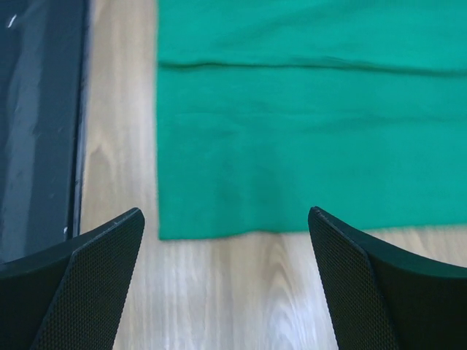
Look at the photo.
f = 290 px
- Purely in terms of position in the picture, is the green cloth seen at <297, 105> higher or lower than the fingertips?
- higher
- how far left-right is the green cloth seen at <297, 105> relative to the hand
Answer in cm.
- right 6.8 cm
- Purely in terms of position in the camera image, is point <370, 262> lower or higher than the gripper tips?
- lower
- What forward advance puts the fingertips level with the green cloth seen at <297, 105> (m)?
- 0.153 m
